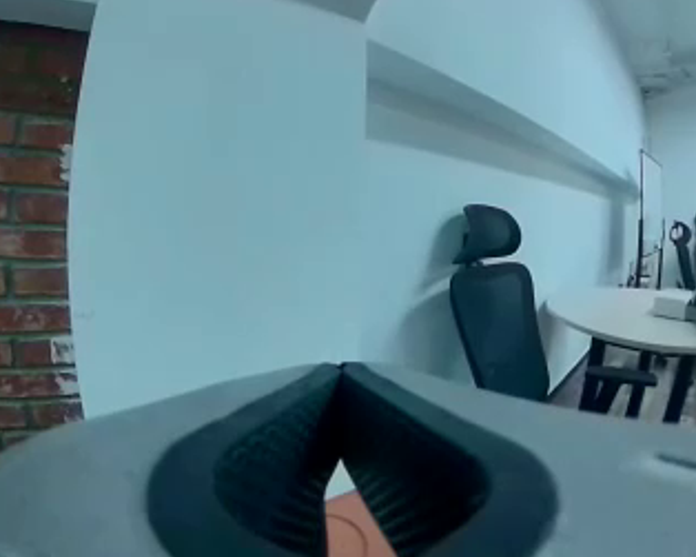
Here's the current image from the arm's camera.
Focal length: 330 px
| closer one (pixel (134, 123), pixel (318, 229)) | pixel (134, 123) |
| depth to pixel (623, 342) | 0.950 m |
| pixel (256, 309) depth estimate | 0.453 m |
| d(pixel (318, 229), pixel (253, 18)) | 0.317 m |
